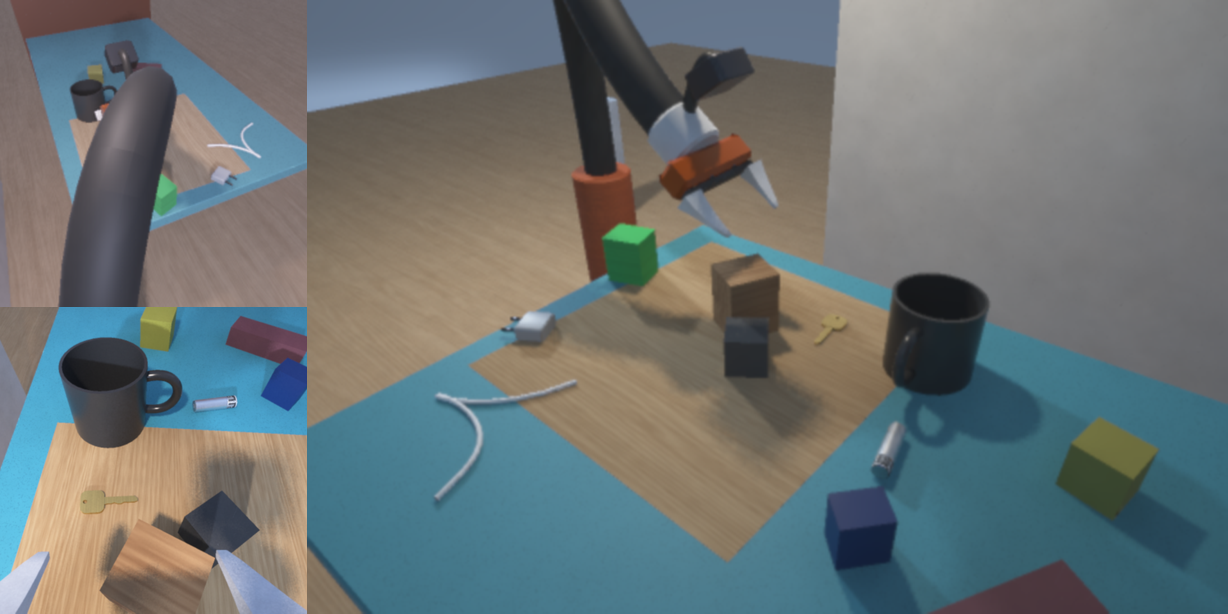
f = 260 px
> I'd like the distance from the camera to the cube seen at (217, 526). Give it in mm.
195 millimetres
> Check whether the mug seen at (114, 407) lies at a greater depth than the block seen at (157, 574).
Yes
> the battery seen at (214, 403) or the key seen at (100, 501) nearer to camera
The key
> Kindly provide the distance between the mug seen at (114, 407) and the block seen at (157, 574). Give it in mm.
143 millimetres
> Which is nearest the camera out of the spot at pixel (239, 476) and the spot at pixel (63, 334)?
The spot at pixel (239, 476)
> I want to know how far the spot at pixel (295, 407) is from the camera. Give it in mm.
326 millimetres
